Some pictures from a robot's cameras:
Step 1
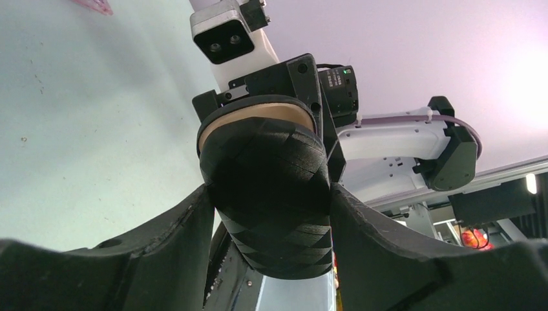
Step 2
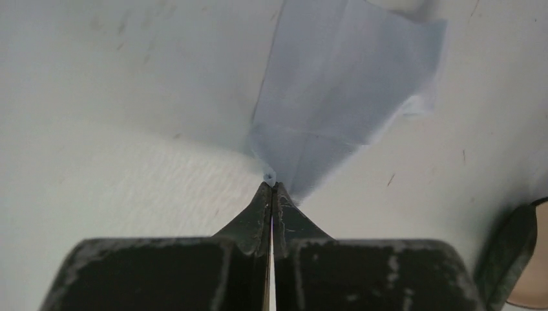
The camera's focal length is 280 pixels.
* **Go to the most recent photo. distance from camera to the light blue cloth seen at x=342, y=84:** 160 mm
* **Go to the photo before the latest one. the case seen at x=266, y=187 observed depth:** 124 mm
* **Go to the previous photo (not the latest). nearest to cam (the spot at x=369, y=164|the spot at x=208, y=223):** the spot at x=208, y=223
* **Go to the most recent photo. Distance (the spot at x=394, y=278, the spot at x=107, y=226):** 169 mm
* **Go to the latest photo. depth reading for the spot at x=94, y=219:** 153 mm
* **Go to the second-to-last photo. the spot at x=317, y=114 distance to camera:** 213 mm
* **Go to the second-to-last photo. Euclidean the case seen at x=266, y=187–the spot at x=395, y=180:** 384 mm
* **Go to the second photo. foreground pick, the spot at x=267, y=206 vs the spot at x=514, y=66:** the spot at x=267, y=206
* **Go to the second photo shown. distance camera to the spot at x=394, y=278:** 30 mm
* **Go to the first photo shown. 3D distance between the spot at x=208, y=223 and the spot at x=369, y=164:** 394 mm
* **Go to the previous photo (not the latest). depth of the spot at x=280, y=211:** 130 mm
